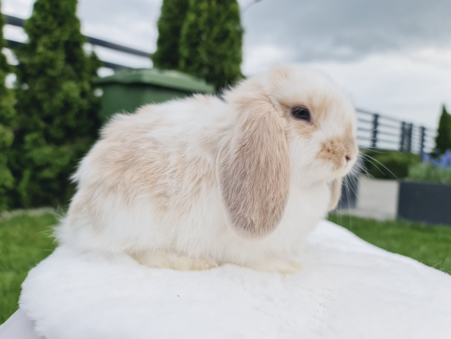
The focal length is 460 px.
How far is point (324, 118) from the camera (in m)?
1.075
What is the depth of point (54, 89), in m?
2.636
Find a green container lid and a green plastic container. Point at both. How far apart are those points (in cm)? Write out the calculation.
Green container lid: pixel (158, 79), depth ≈ 247.1 cm
Green plastic container: pixel (145, 89), depth ≈ 251.5 cm
Difference in the image plane ≈ 9.1 cm
Depth difference = 251.5 − 247.1 = 4.4 cm
Straight-line distance = √(difference in the image plane² + depth difference²) = √(9.1² + 4.4²) = 10.1 cm
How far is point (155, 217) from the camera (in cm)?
110.6
